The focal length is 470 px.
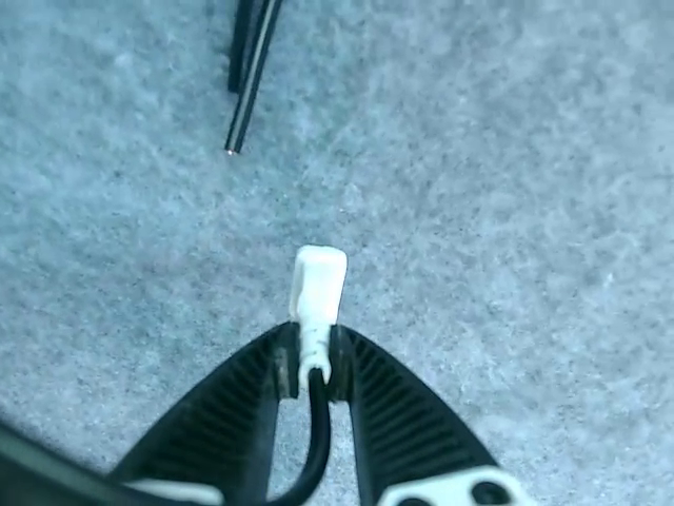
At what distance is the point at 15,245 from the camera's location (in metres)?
0.16

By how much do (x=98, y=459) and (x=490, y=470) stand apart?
16.9cm

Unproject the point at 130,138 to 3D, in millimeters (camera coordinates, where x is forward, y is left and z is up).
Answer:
(146, 67, 35)

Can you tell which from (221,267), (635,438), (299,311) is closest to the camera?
(299,311)

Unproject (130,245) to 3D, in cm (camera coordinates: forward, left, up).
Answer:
(15.8, 7.3, 0.3)

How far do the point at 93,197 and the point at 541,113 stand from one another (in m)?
0.14

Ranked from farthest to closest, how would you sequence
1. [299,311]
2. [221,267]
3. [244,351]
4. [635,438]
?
1. [635,438]
2. [221,267]
3. [299,311]
4. [244,351]

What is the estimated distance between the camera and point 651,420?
7.40 inches

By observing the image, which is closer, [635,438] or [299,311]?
[299,311]

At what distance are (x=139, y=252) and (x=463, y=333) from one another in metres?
0.12

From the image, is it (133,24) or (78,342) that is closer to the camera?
(133,24)

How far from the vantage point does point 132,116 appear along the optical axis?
144 mm

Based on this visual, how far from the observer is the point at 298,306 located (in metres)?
0.14

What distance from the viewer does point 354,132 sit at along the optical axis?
0.480 ft

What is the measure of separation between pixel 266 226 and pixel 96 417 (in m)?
0.10

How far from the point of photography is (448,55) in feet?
0.46

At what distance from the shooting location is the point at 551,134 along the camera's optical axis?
0.485ft

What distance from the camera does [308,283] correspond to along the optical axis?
0.14 m

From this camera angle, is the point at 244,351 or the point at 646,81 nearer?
the point at 244,351

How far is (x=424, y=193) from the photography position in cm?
15.3

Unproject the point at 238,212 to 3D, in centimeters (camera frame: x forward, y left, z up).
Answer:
(15.5, 3.6, 1.3)

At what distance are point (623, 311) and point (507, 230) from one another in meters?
0.06

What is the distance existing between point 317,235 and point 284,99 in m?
0.04
